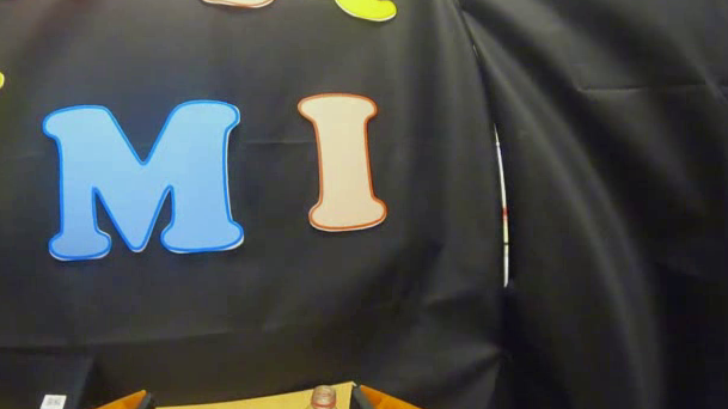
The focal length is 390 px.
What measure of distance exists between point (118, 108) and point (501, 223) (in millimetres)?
897

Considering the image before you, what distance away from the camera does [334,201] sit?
2.490 feet

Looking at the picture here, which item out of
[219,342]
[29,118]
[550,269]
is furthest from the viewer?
[550,269]

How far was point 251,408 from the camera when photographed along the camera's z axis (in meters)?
0.620

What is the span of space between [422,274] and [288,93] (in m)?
0.535

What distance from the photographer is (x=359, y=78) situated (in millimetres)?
806

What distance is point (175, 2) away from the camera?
0.596 metres

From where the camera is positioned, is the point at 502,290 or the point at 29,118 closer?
the point at 29,118

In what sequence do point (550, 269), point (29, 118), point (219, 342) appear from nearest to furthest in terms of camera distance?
point (29, 118) → point (219, 342) → point (550, 269)

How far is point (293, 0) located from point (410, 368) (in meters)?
0.989

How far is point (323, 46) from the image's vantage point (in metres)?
0.765

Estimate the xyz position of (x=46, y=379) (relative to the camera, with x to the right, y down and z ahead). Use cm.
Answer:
(-40.4, 26.6, 32.5)

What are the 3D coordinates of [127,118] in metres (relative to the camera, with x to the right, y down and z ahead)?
(-0.392, -0.179, 0.552)

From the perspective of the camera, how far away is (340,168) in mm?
768

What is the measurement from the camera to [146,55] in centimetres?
56.9

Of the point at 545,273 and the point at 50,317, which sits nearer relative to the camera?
the point at 50,317

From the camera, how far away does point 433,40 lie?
93.2 cm

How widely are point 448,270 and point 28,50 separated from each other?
1.039 meters

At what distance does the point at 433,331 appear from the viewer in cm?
87.1

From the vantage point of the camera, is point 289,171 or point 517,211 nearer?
point 289,171

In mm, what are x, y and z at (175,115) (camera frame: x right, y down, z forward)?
(-318, -186, 597)

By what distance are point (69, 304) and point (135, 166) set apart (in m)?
0.304

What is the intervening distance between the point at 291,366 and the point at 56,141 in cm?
66.9
